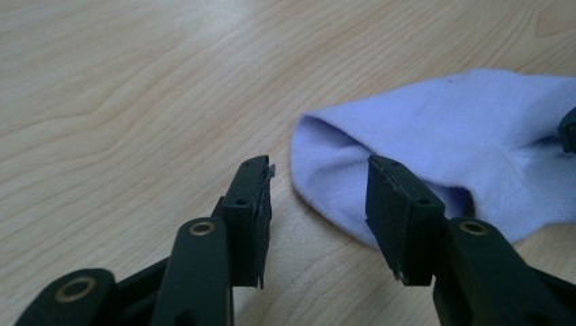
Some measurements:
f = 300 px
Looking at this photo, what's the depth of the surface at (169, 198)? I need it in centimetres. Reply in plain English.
The surface at (169, 198) appears at a camera distance of 12.3 centimetres.

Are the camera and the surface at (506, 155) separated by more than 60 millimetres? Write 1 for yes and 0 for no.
1

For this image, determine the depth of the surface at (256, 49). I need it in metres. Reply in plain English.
The depth of the surface at (256, 49) is 0.166 metres.

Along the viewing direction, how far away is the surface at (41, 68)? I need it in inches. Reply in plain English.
The surface at (41, 68) lies at roughly 6.1 inches from the camera.

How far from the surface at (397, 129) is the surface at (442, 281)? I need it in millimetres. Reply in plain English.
A straight line from the surface at (442, 281) to the surface at (397, 129) would be 61 millimetres long.

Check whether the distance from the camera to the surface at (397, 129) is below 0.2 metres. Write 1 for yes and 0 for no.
1

